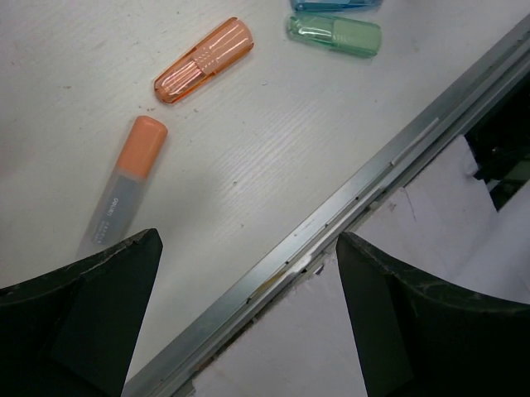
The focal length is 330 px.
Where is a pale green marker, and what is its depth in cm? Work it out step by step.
Position in the image: (356, 37)
Edge pixels: (330, 48), (338, 17)
Span in the image = sqrt((338 - 330)^2 + (48 - 17)^2) = 32 px
Real span: about 2.5 cm
Distance from the camera = focal length * real span / span in the image = 330 * 2.5 / 32 = 25.8 cm
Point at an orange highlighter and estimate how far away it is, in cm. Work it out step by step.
Position in the image: (230, 41)
Edge pixels: (157, 96), (248, 28)
Span in the image = sqrt((248 - 157)^2 + (96 - 28)^2) = 114 px
Real span: about 8.6 cm
Distance from the camera = focal length * real span / span in the image = 330 * 8.6 / 114 = 24.9 cm
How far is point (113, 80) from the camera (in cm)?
23.3
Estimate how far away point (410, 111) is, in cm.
31.7
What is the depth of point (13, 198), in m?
0.225
